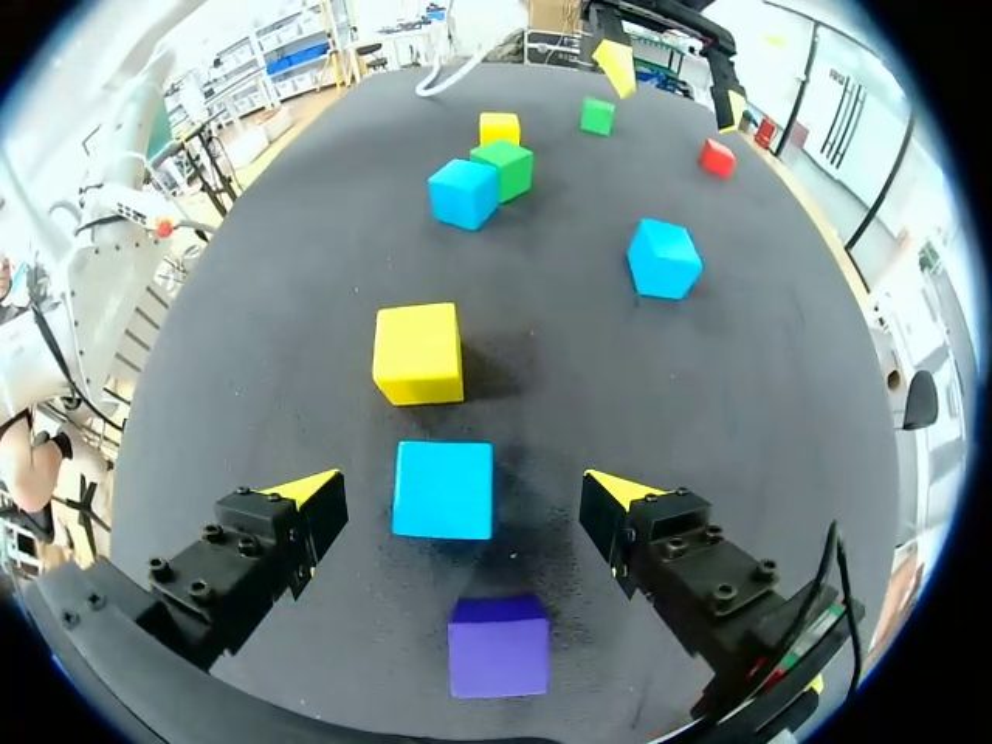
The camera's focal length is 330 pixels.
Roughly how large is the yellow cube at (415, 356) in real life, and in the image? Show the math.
Actual size ≈ 3.8 cm
Edges: (412, 305), (419, 403)
Size in the image = √((419 - 412)² + (403 - 305)²) = 98 px
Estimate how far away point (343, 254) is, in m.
0.180
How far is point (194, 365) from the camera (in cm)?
15.0
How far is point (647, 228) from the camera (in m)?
0.143
